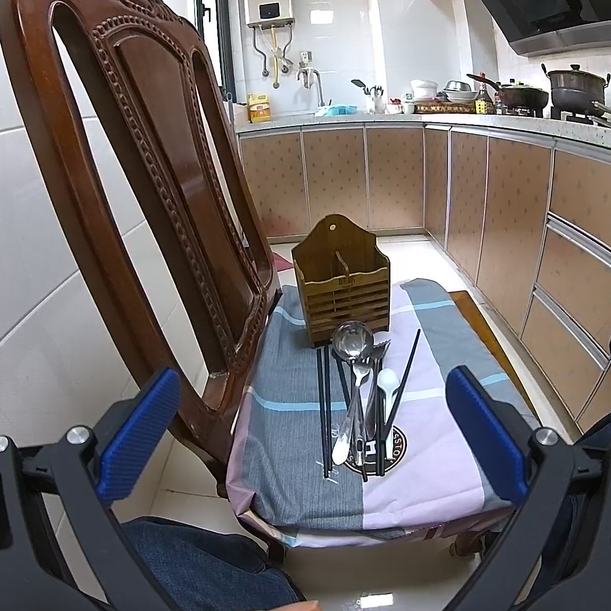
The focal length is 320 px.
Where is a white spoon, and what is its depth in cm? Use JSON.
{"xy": [389, 382], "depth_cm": 46.1}
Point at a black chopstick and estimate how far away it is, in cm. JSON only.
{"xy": [389, 425], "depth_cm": 39.0}
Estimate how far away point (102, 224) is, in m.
0.214
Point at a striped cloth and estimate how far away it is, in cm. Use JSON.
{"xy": [436, 484], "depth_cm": 29.5}
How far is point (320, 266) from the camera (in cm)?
57.2
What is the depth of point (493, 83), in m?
1.205
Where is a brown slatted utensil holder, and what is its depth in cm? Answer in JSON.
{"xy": [342, 270], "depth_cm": 55.7}
